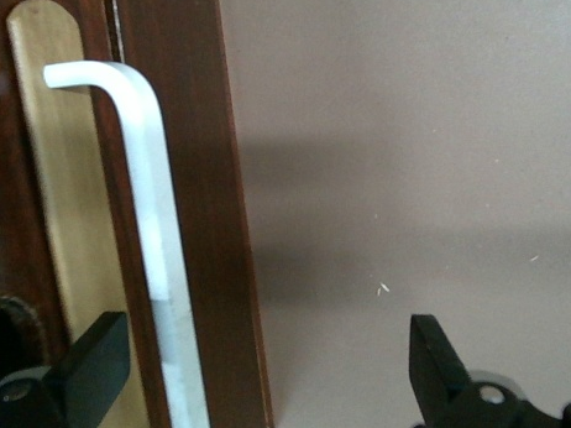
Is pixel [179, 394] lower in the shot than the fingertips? yes
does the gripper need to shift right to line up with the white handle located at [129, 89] no
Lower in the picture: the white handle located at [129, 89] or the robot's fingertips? the robot's fingertips
